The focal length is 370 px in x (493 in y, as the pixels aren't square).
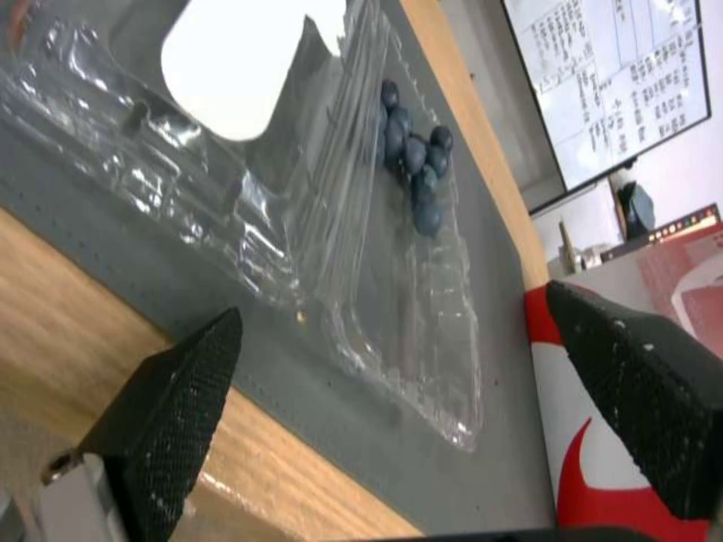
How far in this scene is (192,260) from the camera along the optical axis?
11.9cm

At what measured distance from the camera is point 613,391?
0.292ft

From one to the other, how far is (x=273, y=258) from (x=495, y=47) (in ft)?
9.78

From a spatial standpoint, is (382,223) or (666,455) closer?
(666,455)

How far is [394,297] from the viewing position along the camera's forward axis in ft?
0.72

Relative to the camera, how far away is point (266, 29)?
0.14 metres

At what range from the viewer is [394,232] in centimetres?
24.2

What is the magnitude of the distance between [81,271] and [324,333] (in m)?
0.09

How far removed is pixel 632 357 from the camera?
0.08 m

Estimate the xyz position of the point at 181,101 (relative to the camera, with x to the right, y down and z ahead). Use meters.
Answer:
(-0.051, -0.037, 0.104)

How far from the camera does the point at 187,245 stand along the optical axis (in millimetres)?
119

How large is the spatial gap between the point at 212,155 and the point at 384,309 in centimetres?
11.0

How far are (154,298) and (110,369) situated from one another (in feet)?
0.06

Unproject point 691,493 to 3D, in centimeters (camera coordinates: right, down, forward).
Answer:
(6.3, 3.1, 6.9)

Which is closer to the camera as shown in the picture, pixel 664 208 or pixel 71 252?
pixel 71 252

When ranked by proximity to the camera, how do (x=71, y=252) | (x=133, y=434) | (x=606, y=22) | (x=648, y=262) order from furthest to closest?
1. (x=606, y=22)
2. (x=648, y=262)
3. (x=71, y=252)
4. (x=133, y=434)

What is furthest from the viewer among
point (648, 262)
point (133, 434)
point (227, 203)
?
point (648, 262)

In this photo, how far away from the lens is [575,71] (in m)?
2.40

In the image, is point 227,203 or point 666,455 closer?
point 666,455

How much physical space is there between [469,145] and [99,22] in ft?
1.55

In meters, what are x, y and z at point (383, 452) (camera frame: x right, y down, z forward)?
(0.011, 0.064, 0.174)

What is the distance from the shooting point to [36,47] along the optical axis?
9.7 centimetres
